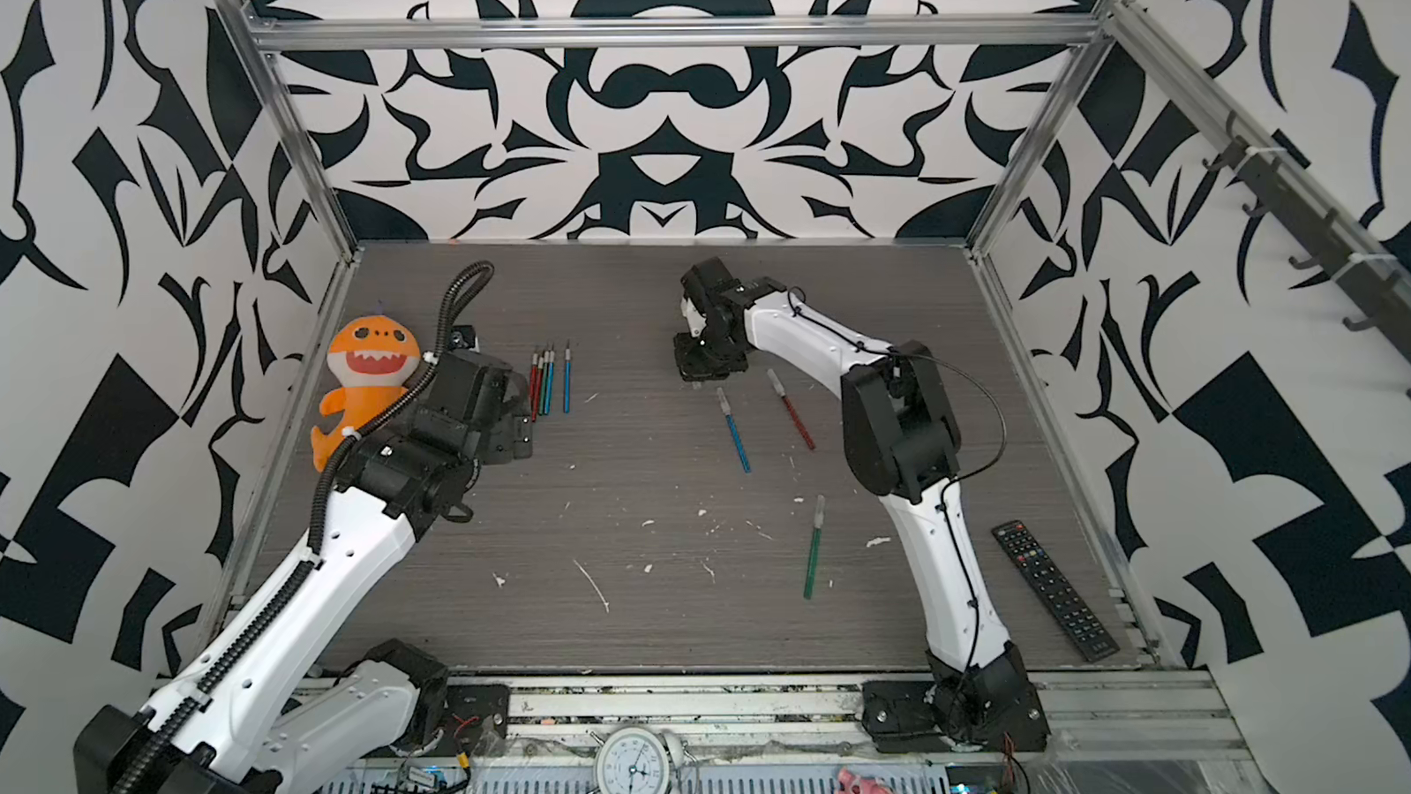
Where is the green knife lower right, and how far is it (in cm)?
(819, 517), 90.2 cm
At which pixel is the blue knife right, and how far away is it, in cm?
(739, 444), 98.6 cm
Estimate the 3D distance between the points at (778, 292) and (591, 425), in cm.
38.1
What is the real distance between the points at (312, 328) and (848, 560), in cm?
94.2
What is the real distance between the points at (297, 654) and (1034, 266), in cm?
115.2
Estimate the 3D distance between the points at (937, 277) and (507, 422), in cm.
88.0
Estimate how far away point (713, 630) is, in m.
0.83
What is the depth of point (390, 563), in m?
0.50
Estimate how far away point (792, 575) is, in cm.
85.9
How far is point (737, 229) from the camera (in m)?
1.26
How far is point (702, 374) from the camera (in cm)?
95.1
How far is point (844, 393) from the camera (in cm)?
62.6
